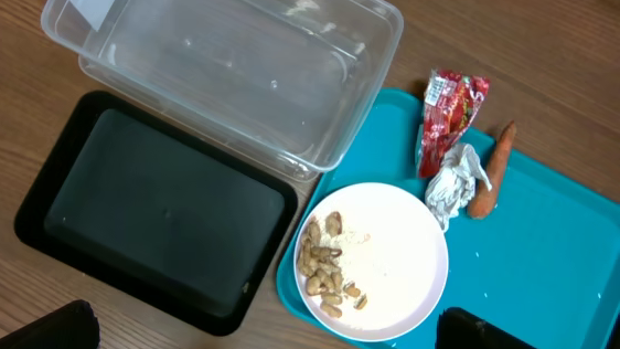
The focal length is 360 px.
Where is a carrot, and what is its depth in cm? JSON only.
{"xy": [481, 205], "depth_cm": 43.2}
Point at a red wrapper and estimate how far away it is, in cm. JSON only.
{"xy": [457, 92], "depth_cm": 42.0}
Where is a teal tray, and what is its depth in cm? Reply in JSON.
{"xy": [535, 255], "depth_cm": 45.8}
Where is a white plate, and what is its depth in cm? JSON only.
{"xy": [388, 215], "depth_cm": 43.8}
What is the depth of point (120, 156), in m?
0.428
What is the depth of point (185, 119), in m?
0.423
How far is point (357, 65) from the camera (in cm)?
44.7
